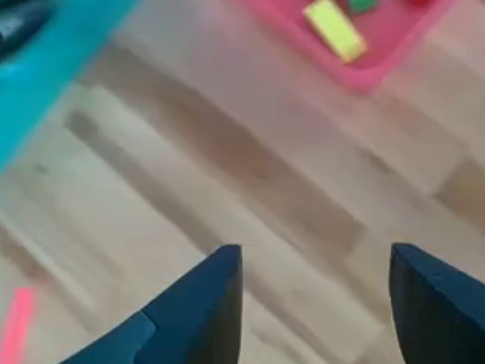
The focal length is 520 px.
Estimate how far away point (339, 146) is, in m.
0.37
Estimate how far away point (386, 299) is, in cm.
35.0
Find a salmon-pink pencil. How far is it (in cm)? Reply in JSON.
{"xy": [19, 313], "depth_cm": 38.1}
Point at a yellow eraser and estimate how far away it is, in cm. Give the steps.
Location: (332, 24)
Opposite edges: (314, 3), (358, 56)
Apparent size = √((358 − 314)² + (56 − 3)²) = 69 px
True size ≈ 5.1 cm
Distance from the camera = focal length × true size ÷ apparent size = 520 × 5.1 ÷ 69 = 38.4 cm
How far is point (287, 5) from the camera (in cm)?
39.3
